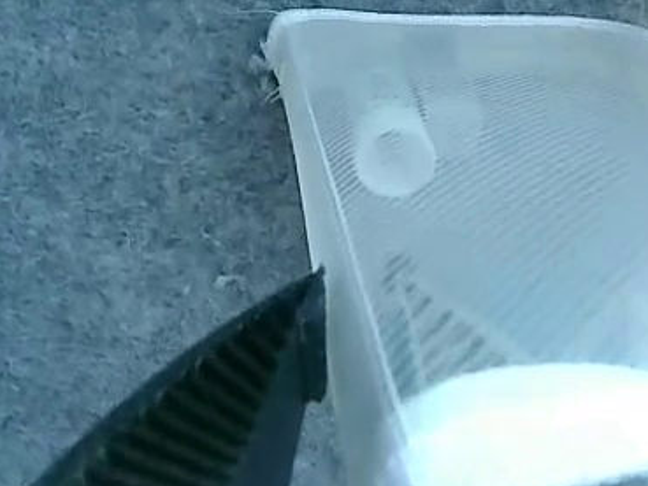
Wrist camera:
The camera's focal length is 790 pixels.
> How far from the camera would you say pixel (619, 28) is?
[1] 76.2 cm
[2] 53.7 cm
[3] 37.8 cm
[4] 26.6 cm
[4]
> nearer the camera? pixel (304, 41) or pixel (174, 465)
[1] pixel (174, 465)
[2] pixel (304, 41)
[1]
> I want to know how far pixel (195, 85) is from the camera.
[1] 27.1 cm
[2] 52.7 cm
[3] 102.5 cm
[1]
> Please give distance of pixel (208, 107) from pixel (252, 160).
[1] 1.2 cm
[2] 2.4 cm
[2]
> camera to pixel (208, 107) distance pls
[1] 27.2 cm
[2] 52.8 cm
[1]
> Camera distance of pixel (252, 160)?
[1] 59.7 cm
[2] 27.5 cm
[2]
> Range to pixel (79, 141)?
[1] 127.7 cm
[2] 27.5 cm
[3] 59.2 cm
[2]
